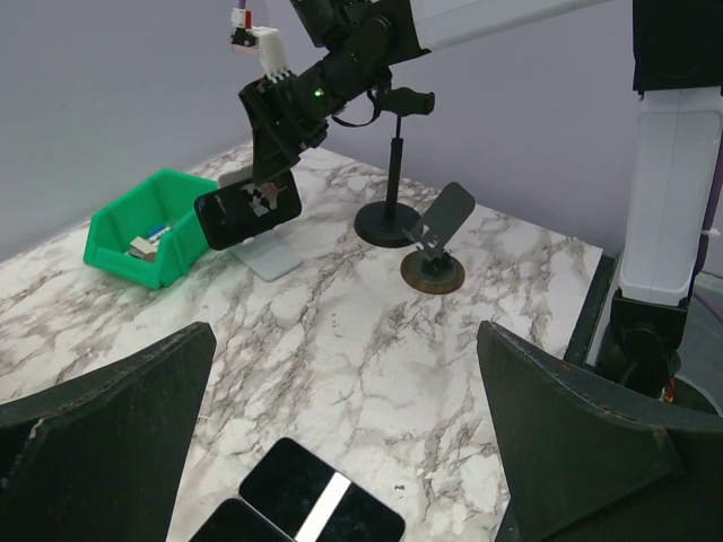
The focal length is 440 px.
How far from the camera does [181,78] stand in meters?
0.752

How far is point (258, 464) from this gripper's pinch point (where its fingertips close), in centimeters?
32.7

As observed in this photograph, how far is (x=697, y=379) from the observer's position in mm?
529

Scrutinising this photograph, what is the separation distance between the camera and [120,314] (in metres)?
0.558

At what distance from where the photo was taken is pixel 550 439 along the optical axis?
92 mm

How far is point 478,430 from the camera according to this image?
467 millimetres

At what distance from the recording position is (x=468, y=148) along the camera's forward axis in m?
0.787

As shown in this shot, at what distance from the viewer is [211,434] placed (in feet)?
1.465

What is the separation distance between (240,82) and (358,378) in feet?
2.160

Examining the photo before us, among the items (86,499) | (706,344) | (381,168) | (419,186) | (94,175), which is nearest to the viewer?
(86,499)

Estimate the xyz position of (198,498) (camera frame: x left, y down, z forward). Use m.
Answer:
(0.153, 0.203, 0.401)

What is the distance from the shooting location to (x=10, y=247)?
0.627 meters

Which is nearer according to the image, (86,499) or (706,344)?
(86,499)

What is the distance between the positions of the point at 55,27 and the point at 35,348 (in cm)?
41.1

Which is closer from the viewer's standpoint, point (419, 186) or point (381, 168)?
point (419, 186)

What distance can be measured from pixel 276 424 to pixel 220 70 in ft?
2.182

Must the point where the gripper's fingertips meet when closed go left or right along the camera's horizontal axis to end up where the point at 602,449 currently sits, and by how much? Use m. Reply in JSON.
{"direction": "right", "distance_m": 0.046}

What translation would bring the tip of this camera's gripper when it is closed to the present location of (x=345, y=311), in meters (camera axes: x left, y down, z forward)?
(0.020, 0.026, 0.434)

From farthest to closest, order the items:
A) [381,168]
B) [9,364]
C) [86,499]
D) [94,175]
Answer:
[381,168]
[94,175]
[9,364]
[86,499]

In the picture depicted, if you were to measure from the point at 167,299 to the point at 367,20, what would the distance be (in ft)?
1.356

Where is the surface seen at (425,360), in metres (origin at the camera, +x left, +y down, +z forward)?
(-0.072, 0.101, 0.532)

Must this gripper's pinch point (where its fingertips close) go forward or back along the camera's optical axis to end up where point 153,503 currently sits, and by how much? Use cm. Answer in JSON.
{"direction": "back", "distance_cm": 4.2}

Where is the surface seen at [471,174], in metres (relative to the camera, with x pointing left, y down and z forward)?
(-0.195, -0.188, 0.812)

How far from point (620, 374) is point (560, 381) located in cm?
44.8

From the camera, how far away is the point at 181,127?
31.10 inches

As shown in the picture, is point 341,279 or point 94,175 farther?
point 94,175

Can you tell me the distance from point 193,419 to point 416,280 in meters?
0.511
